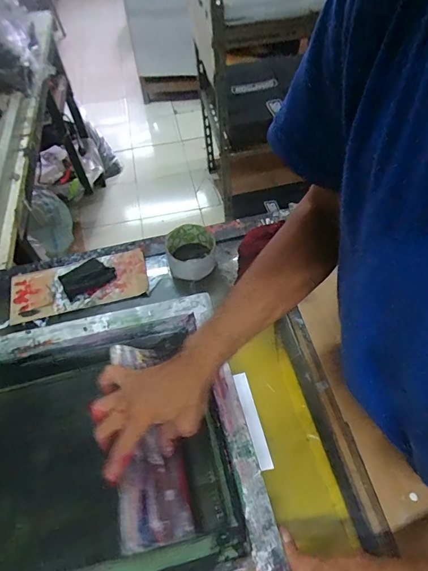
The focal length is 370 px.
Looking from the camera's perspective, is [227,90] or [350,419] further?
[227,90]

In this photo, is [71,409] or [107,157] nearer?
[71,409]

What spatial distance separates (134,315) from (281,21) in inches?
41.08

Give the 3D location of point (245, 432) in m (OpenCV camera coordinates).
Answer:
(0.037, 0.169, 0.421)

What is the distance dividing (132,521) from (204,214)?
5.088 feet

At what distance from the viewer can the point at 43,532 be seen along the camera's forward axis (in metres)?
0.406

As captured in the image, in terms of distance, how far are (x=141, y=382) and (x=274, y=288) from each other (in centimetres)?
18.0

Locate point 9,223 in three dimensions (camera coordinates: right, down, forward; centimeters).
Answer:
(-43.5, -13.2, 78.1)

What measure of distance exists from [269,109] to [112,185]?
0.885m

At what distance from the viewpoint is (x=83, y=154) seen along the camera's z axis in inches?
58.65

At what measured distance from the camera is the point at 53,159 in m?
1.495

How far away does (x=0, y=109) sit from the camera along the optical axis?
891 millimetres

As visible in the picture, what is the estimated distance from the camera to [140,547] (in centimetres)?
34.4

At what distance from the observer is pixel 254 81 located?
4.655 feet

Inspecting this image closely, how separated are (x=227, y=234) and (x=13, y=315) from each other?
0.366 metres

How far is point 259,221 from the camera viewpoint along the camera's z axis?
2.148 ft

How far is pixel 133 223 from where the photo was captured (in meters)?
1.881

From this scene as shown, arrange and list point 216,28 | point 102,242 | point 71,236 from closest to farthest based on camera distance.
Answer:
point 216,28 < point 71,236 < point 102,242

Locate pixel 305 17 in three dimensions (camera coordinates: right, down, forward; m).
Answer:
(0.282, -0.820, 1.121)

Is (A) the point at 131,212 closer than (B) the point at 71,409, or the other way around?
(B) the point at 71,409

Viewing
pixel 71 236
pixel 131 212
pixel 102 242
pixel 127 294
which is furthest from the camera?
pixel 131 212

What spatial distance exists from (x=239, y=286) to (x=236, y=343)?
0.218 feet

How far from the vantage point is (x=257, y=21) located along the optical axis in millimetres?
1034
